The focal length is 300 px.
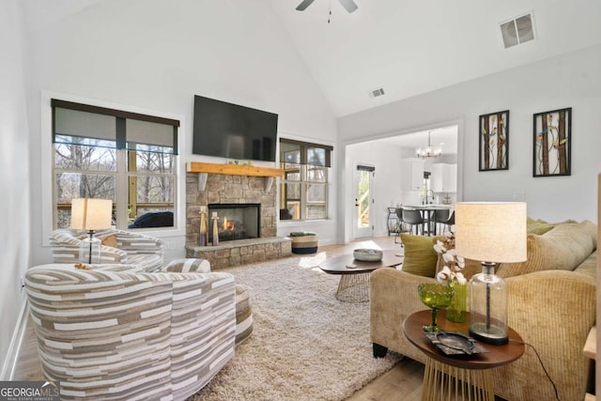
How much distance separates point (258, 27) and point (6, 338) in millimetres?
5467

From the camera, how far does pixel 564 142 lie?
3887mm

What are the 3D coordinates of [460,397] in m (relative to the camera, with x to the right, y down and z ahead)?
(0.93, 1.14, 1.72)

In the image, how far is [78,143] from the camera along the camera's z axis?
12.9 ft

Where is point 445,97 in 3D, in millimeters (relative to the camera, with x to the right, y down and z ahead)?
(2491, -1773, 5090)

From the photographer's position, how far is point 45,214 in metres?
3.61

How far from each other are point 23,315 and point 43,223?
1290mm

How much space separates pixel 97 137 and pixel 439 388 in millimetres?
4684

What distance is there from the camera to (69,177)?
393 centimetres

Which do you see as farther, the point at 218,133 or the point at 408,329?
the point at 218,133

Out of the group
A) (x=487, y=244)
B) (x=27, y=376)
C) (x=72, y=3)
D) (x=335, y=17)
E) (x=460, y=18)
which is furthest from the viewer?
(x=335, y=17)

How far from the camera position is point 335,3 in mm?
4570

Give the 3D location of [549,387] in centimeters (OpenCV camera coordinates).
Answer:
(114, 86, 136)

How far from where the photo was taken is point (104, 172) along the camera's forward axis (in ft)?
13.5

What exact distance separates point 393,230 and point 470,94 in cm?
485

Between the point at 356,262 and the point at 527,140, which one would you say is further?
the point at 527,140

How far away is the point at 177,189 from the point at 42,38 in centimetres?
237

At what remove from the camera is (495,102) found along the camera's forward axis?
4.52 meters

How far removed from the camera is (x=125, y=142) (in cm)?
423

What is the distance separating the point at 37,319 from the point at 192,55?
14.5 ft

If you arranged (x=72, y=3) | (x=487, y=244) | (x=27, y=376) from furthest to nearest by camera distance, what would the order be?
(x=72, y=3), (x=27, y=376), (x=487, y=244)

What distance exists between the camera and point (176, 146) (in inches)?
183

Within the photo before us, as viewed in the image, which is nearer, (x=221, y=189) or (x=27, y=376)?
(x=27, y=376)
